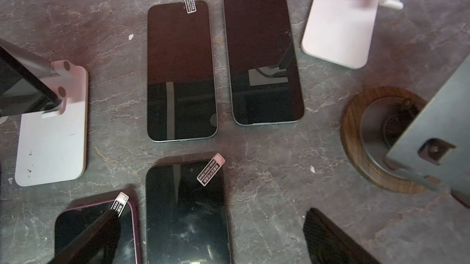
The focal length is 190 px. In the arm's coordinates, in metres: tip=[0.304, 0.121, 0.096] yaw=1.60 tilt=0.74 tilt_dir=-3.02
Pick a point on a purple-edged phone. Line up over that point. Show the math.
Purple-edged phone: pixel (78, 217)
Spot straight below the gripper: (215, 198)
Offset right in the picture ≈ -0.120 m
Offset up in the picture ≈ -0.014 m
Picture right, in the arm's axes = (cos(yaw), sin(yaw)) = (cos(1.60), sin(1.60)) = (-0.029, 1.000)
Picture up, in the arm's axes = (-sin(yaw), cos(yaw)) = (-1.000, -0.029)
Move = offset right × picture right + offset up × picture up = -0.120 × (-0.029, 1.000) + (-0.014) × (-1.000, -0.029) = (0.017, -0.120) m
Target = tip + move = (0.304, 0.121) + (0.017, -0.120) = (0.321, 0.001) m
Distance to move = √(0.017² + (-0.120)²) = 0.121 m
Lined up to begin with (within 0.02 m)? 0.121 ≥ 0.02, so no
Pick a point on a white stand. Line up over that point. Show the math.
White stand: pixel (50, 160)
Spot straight below the gripper: (215, 198)
Offset right in the picture ≈ -0.157 m
Offset up in the picture ≈ 0.033 m
Picture right, in the arm's axes = (cos(yaw), sin(yaw)) = (cos(1.60), sin(1.60)) = (-0.029, 1.000)
Picture up, in the arm's axes = (-sin(yaw), cos(yaw)) = (-1.000, -0.029)
Move = offset right × picture right + offset up × picture up = -0.157 × (-0.029, 1.000) + 0.033 × (-1.000, -0.029) = (-0.028, -0.158) m
Target = tip + move = (0.304, 0.121) + (-0.028, -0.158) = (0.276, -0.037) m
Distance to move = √((-0.028)² + (-0.158)²) = 0.160 m
Lined up to begin with (within 0.02 m)? 0.160 ≥ 0.02, so no
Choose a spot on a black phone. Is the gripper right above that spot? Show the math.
Black phone: pixel (188, 258)
Spot straight below the gripper: (215, 198)
Offset right in the picture ≈ -0.023 m
Offset up in the picture ≈ -0.044 m
Picture right, in the arm's axes = (cos(yaw), sin(yaw)) = (cos(1.60), sin(1.60)) = (-0.029, 1.000)
Picture up, in the arm's axes = (-sin(yaw), cos(yaw)) = (-1.000, -0.029)
Move = offset right × picture right + offset up × picture up = -0.023 × (-0.029, 1.000) + (-0.044) × (-1.000, -0.029) = (0.045, -0.022) m
Target = tip + move = (0.304, 0.121) + (0.045, -0.022) = (0.349, 0.099) m
Distance to move = √(0.045² + (-0.022)²) = 0.050 m
Lined up (within 0.02 m)? 0.050 ≥ 0.02, so no
